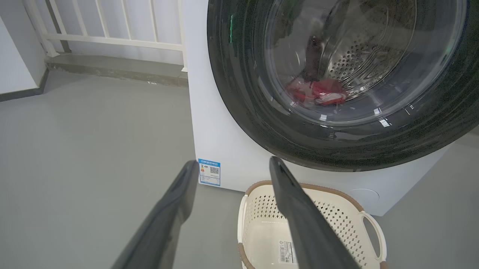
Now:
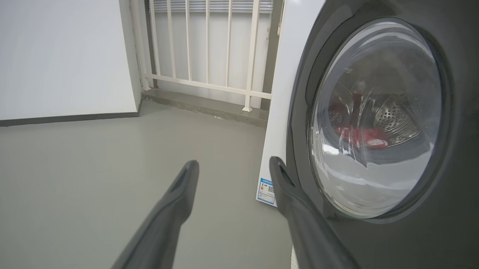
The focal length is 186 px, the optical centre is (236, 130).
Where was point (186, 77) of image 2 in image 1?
[101, 34]
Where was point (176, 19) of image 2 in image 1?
out of view
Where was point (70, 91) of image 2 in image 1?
out of view
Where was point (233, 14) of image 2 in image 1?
out of view
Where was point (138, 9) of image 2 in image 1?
out of view
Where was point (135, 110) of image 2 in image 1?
[35, 85]
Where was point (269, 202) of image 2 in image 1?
[214, 184]
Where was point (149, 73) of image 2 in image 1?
[51, 33]
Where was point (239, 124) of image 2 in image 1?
[179, 89]
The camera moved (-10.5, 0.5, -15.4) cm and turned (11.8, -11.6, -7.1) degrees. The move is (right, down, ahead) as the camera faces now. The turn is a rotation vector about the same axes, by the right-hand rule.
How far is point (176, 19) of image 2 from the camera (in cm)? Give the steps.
Match in image 1: out of view, so can't triangulate
Depth by eye ≈ 130.7 cm
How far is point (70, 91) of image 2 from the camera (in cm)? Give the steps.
Match in image 1: out of view, so can't triangulate
Depth by eye ≈ 119.2 cm
